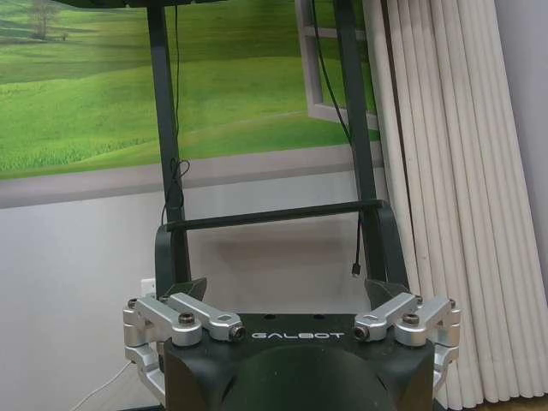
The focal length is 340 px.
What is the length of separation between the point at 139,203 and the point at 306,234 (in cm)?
51.2

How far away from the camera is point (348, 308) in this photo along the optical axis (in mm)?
1018

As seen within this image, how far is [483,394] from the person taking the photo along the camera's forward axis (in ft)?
2.88

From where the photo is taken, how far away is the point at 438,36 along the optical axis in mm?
919

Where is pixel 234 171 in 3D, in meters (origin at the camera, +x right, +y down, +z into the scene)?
(-0.106, -0.111, 1.019)

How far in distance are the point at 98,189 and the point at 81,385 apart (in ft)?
1.90

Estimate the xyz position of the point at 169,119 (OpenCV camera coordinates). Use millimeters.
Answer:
(-264, -236, 889)

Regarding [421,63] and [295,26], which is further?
[295,26]

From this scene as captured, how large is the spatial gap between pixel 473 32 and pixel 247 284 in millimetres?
966

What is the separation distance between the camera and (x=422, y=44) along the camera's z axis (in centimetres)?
91.6

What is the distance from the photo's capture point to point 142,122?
39.78 inches

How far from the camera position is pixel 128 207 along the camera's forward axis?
3.279 ft

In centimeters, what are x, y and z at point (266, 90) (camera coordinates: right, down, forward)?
(-0.7, -36.4, 103.2)

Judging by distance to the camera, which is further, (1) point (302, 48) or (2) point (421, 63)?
(1) point (302, 48)

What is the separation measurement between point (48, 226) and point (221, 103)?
634 millimetres

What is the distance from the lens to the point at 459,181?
2.953 feet

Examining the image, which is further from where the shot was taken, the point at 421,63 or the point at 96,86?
the point at 96,86

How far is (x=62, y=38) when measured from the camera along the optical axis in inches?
39.62

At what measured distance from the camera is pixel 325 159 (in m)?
1.03

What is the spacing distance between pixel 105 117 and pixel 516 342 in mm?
1320

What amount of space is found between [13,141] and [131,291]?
0.57 metres
